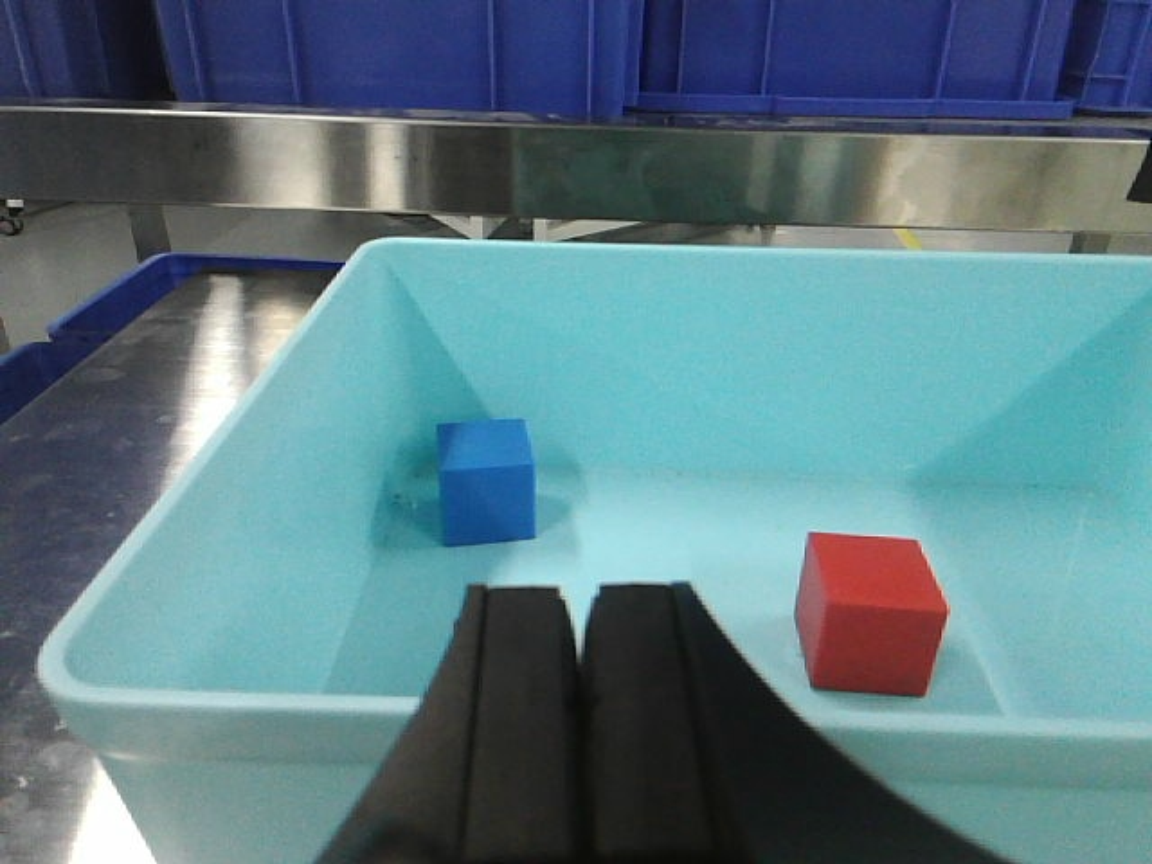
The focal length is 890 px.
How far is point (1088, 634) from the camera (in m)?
0.297
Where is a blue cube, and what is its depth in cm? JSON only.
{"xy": [486, 481], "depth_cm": 32.4}
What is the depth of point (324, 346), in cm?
27.9
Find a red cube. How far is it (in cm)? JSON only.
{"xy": [870, 611], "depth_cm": 25.5}
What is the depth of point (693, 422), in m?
0.375
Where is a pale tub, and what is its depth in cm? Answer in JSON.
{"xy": [270, 522], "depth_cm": 23.5}
